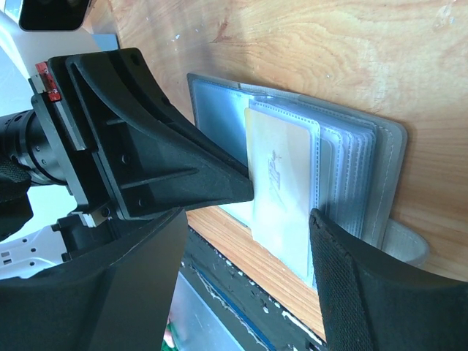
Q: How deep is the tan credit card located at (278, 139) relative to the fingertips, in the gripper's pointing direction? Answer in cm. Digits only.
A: 3.1
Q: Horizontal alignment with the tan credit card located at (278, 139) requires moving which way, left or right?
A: right
